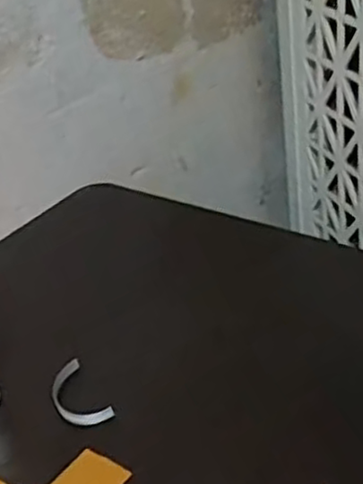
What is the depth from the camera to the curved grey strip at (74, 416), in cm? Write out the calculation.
Edges: (64, 365), (105, 422)
Actual span parallel to the image plane ≈ 5.3 cm
Span in pixels = √((105 - 64)² + (422 - 365)²) = 70 px
Focal length ≈ 710 px
Distance from the camera = focal length × actual span / span in pixels = 710 × 5.3 / 70 = 53.8 cm
